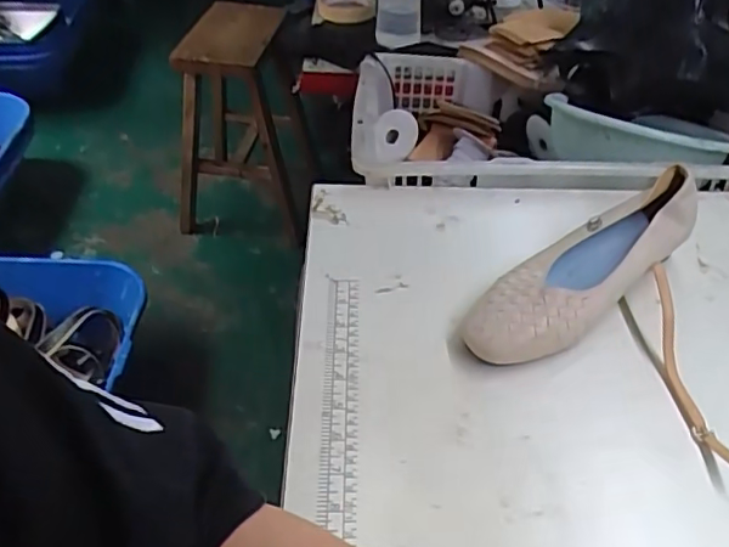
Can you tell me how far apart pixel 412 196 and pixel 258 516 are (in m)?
0.394

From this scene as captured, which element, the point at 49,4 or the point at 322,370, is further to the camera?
the point at 49,4

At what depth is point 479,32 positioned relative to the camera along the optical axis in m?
0.978

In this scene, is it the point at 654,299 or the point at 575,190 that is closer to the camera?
the point at 654,299

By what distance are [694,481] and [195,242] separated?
56.55 inches

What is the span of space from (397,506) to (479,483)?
0.056 m

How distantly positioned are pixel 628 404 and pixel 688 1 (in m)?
0.453

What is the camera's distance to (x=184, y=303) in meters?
1.577

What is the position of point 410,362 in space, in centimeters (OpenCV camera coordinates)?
(3.4, 6.7, 50.4)

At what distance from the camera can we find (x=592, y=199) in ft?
2.098

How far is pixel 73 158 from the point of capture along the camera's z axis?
1820 mm

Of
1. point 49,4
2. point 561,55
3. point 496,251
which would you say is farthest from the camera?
point 49,4

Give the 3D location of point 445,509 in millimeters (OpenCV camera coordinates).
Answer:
(51, 150, 428)

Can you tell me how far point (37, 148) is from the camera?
1866 millimetres

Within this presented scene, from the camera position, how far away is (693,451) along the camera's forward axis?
451 mm

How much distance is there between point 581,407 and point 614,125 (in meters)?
0.329

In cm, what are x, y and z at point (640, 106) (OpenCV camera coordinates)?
(31.3, -19.0, 75.1)

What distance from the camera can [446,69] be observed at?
0.848 m

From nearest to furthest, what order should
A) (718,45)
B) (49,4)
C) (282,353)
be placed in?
1. (718,45)
2. (282,353)
3. (49,4)

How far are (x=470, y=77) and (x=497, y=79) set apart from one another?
0.036 meters

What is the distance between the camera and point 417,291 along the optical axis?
22.09 inches

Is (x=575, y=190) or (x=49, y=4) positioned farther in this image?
(x=49, y=4)

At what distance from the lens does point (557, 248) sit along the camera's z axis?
55.0cm
